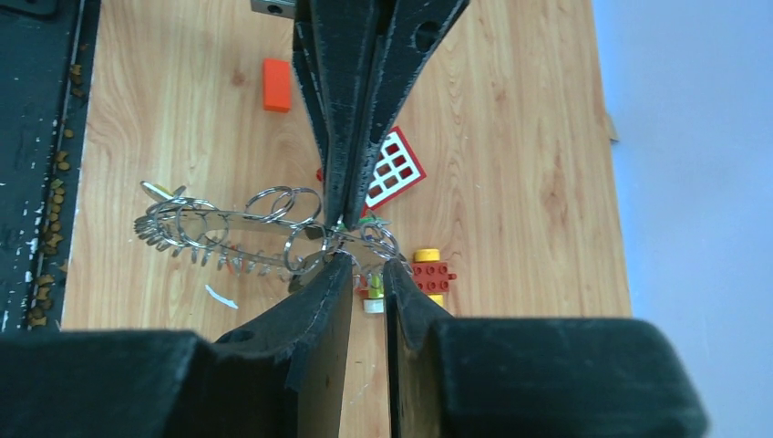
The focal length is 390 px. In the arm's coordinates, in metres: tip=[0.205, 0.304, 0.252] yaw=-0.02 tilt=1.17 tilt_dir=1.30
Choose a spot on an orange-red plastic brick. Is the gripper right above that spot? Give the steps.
Orange-red plastic brick: at (276, 84)
Spot straight below the gripper: (250, 289)
Gap right in the picture ≈ 0.008 m
Gap up in the picture ≈ 0.198 m
Picture right, in the arm's axes = (cos(yaw), sin(yaw)) = (cos(-0.02), sin(-0.02)) = (1.000, -0.020)
Picture up, in the arm's axes = (-sin(yaw), cos(yaw)) = (0.020, 1.000)
Move = gap right × picture right + gap up × picture up = 0.008 × (1.000, -0.020) + 0.198 × (0.020, 1.000) = (0.012, 0.198) m
New position = tip + move = (0.205, 0.304) + (0.012, 0.198) = (0.217, 0.502) m
Length of the move = √(0.012² + 0.198²) = 0.198 m
Lined up (within 0.02 m)? 0.198 ≥ 0.02, so no
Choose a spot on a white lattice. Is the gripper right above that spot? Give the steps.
White lattice: at (398, 169)
Spot straight below the gripper: (250, 289)
Gap right in the picture ≈ 0.135 m
Gap up in the picture ≈ 0.123 m
Picture right, in the arm's axes = (cos(yaw), sin(yaw)) = (cos(-0.02), sin(-0.02)) = (1.000, -0.020)
Picture up, in the arm's axes = (-sin(yaw), cos(yaw)) = (0.020, 1.000)
Move = gap right × picture right + gap up × picture up = 0.135 × (1.000, -0.020) + 0.123 × (0.020, 1.000) = (0.137, 0.120) m
New position = tip + move = (0.205, 0.304) + (0.137, 0.120) = (0.342, 0.424) m
Length of the move = √(0.137² + 0.120²) = 0.182 m
Lined up (within 0.02 m)? 0.182 ≥ 0.02, so no
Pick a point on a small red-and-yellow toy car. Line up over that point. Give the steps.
Small red-and-yellow toy car: at (430, 273)
Spot straight below the gripper: (250, 289)
Gap right in the picture ≈ 0.173 m
Gap up in the picture ≈ 0.016 m
Picture right, in the arm's axes = (cos(yaw), sin(yaw)) = (cos(-0.02), sin(-0.02)) = (1.000, -0.020)
Picture up, in the arm's axes = (-sin(yaw), cos(yaw)) = (0.020, 1.000)
Move = gap right × picture right + gap up × picture up = 0.173 × (1.000, -0.020) + 0.016 × (0.020, 1.000) = (0.173, 0.013) m
New position = tip + move = (0.205, 0.304) + (0.173, 0.013) = (0.378, 0.317) m
Length of the move = √(0.173² + 0.013²) = 0.173 m
Lined up to begin with (within 0.02 m)? 0.173 ≥ 0.02, so no
